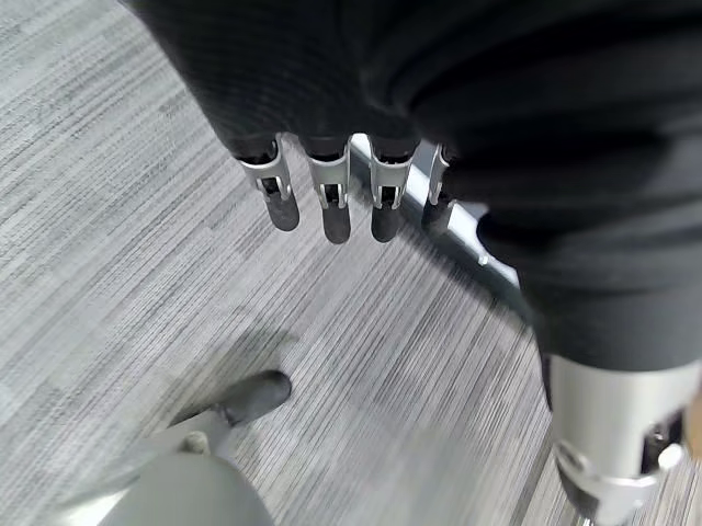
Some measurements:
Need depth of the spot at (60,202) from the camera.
48.6 cm
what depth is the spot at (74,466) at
43.8 cm
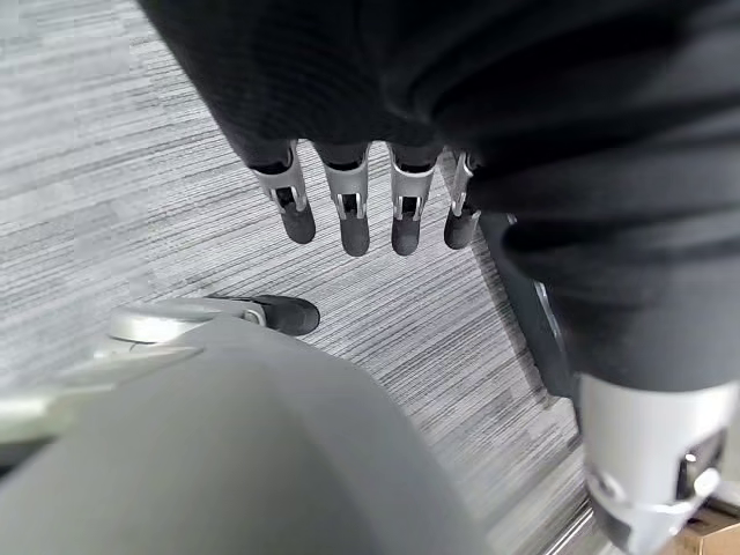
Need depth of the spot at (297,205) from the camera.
14.5 cm
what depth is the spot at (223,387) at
14.3 cm
